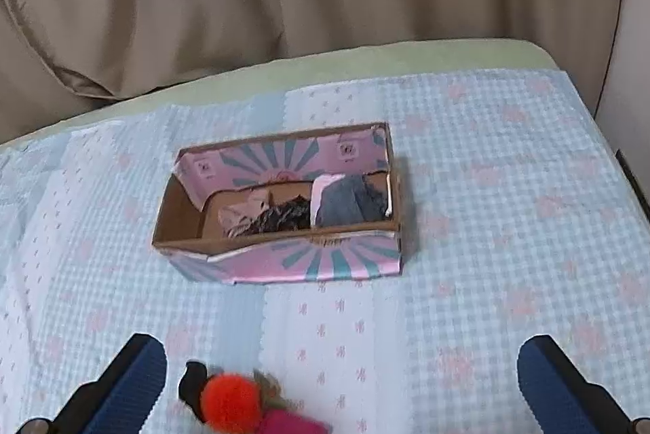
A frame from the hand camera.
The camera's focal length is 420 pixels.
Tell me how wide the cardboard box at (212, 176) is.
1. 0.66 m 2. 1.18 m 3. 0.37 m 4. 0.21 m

4

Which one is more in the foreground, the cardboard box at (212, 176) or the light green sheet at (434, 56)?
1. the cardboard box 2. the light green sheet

1

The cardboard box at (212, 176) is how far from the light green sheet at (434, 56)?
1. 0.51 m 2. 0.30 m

1

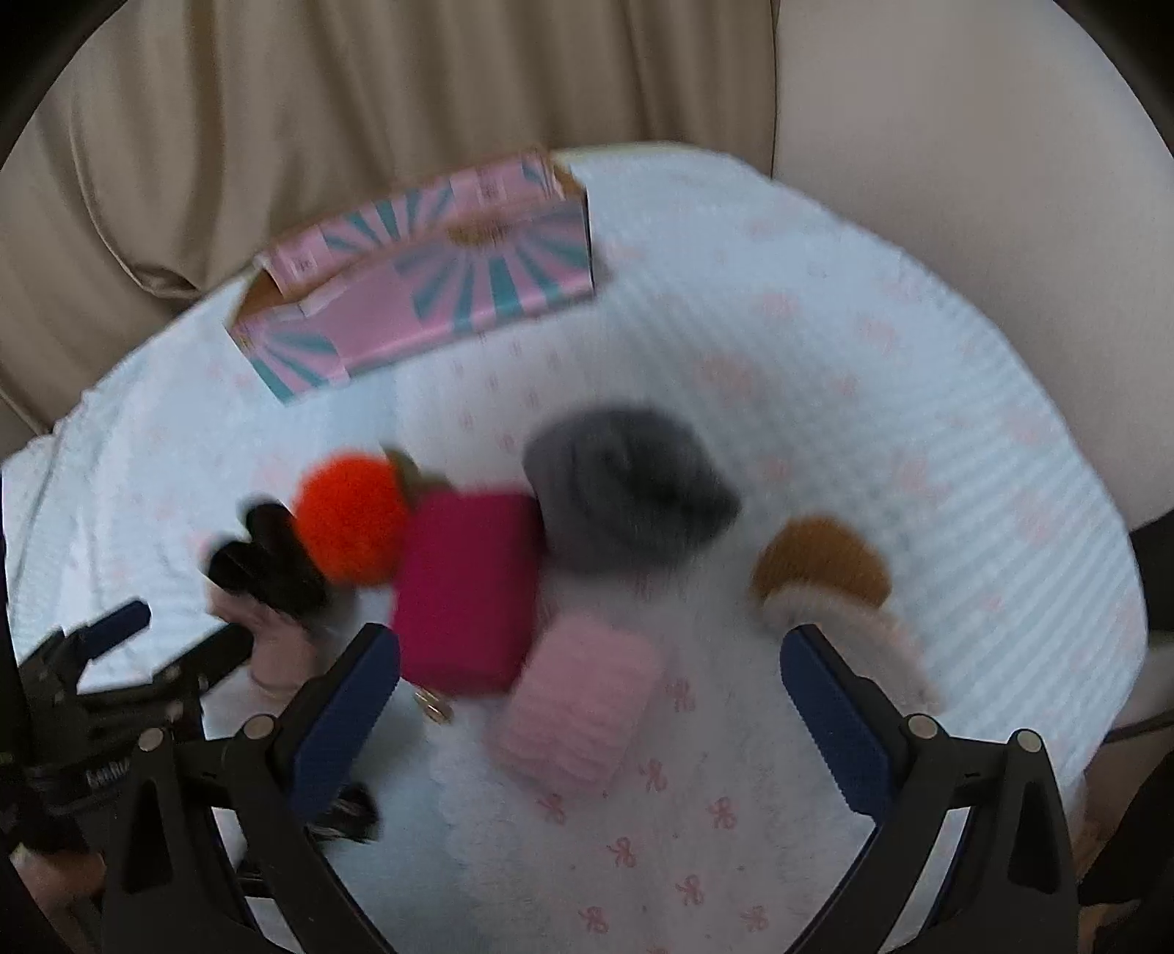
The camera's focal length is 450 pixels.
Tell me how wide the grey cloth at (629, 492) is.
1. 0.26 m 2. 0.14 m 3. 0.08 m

3

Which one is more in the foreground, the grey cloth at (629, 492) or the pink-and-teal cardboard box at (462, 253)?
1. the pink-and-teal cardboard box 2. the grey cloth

2

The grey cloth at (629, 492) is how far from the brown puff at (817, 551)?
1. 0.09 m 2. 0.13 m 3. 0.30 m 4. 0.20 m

1

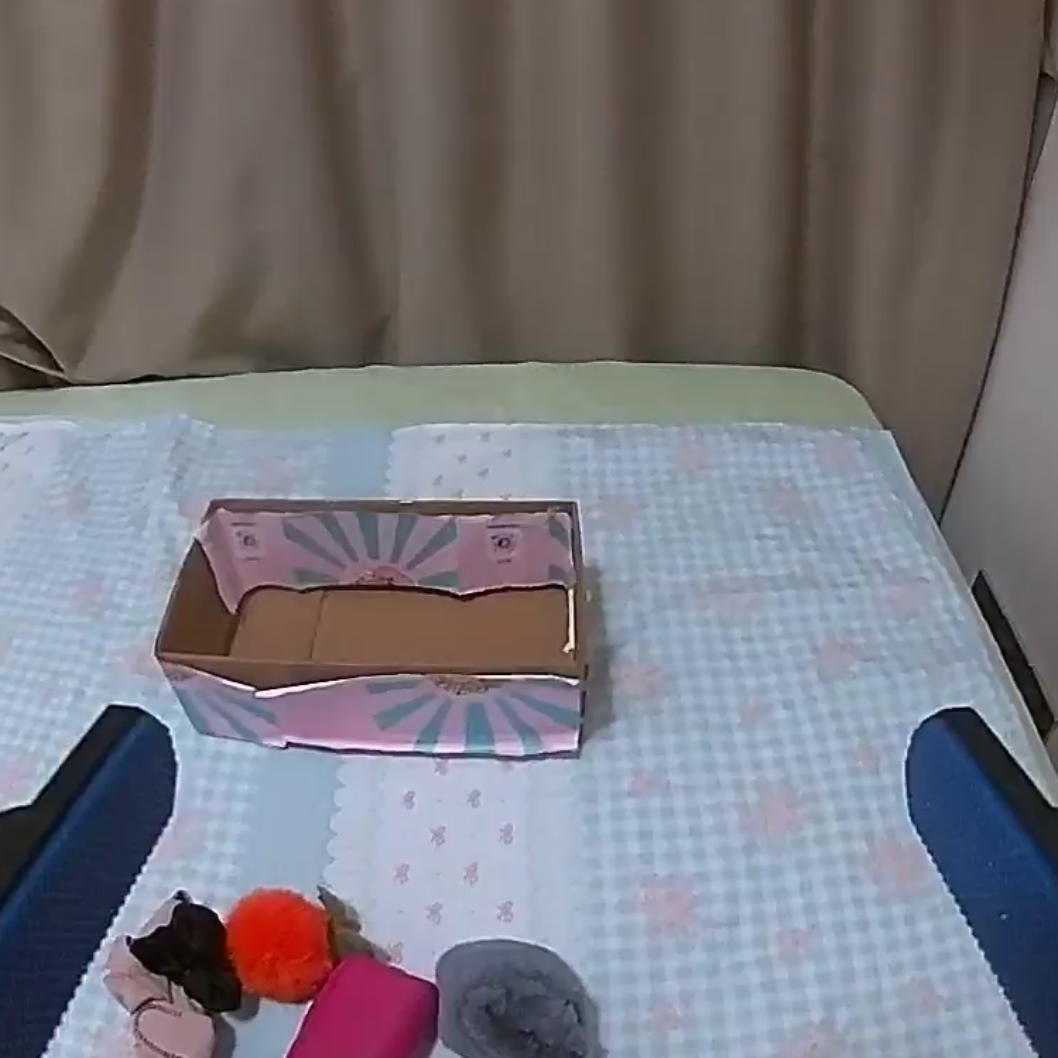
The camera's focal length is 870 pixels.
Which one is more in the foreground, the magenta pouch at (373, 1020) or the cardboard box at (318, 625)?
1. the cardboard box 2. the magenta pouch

2

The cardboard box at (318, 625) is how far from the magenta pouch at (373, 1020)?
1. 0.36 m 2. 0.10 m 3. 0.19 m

1

